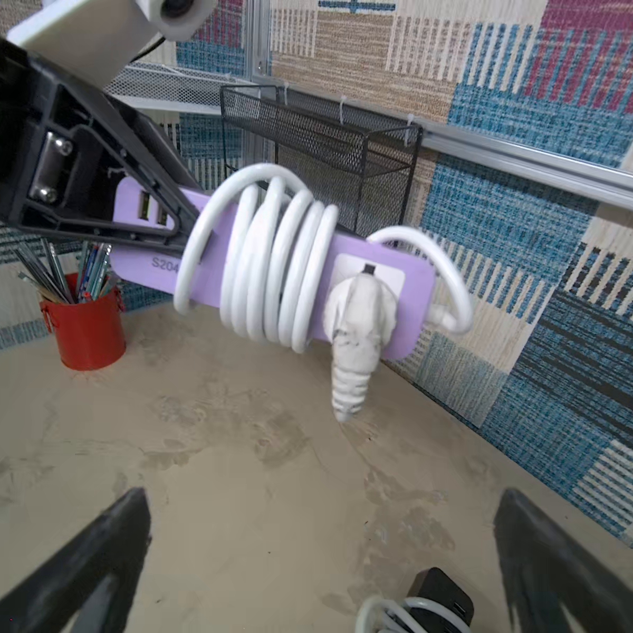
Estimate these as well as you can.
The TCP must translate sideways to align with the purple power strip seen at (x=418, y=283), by 42 millimetres right.
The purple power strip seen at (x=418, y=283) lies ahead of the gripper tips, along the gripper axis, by 93 millimetres.
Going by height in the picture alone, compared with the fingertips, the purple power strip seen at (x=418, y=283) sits higher.
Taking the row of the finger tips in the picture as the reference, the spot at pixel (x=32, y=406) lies above it.
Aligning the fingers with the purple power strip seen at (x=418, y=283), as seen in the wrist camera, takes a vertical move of 25 millimetres up.
